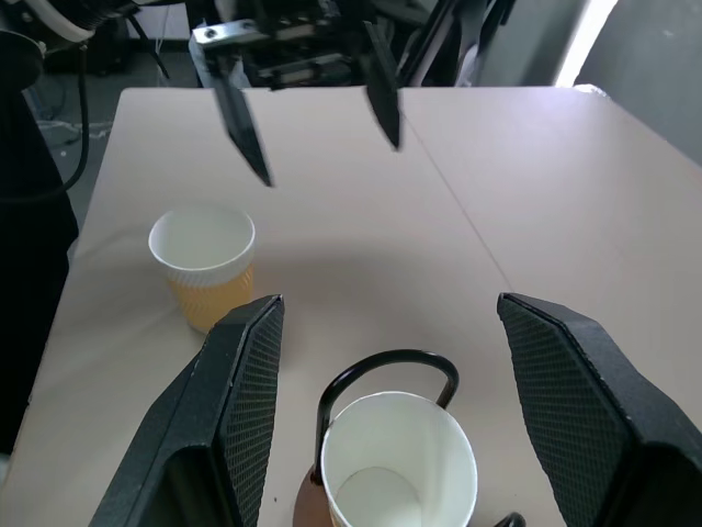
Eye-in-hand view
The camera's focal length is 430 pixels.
| range to the spot at pixel (79, 351) | 12.8 inches |
| depth of the spot at pixel (558, 291) | 16.5 inches |
| measured depth of the spot at pixel (616, 404) | 2.4 inches |
| the spot at pixel (250, 255) range from camera | 12.0 inches |
| nearer item, the spot at pixel (20, 53) vs the spot at pixel (465, 194) | the spot at pixel (20, 53) |
| the spot at pixel (100, 339) range from camera | 13.2 inches |
| the spot at pixel (465, 194) → the spot at pixel (250, 255) length | 12.1 inches |
